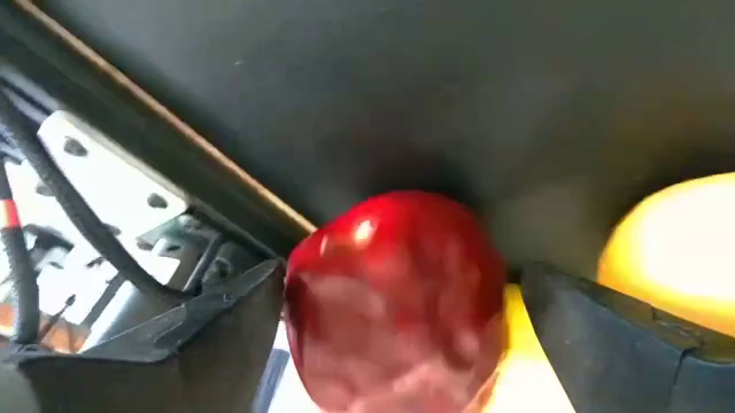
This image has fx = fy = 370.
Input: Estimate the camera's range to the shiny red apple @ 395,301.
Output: 0.093 m.
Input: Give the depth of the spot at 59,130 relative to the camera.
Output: 0.131 m.
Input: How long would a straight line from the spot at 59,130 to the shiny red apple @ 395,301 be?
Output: 0.133 m.
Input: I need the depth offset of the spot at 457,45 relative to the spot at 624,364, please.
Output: 0.028 m.
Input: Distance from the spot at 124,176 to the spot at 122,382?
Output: 0.119 m.
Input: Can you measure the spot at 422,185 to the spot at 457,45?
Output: 0.054 m.
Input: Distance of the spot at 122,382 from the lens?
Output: 0.047 m.
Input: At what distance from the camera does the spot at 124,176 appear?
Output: 0.142 m.
